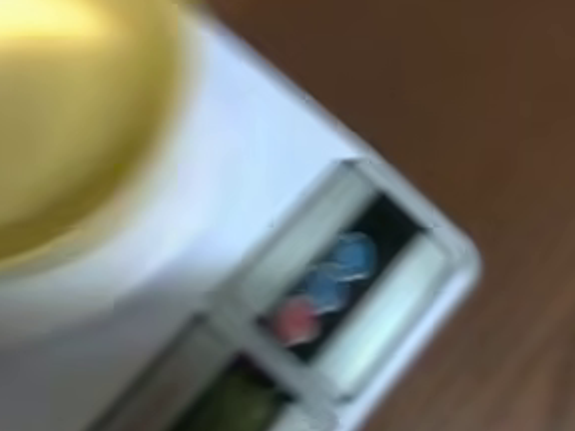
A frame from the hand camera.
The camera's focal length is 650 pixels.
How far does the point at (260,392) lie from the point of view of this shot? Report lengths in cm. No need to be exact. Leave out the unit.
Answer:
20
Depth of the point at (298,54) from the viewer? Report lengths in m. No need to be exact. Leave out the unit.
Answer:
0.27
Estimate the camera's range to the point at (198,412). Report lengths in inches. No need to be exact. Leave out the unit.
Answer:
8
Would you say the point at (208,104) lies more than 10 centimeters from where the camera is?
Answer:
yes
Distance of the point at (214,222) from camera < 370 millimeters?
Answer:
yes
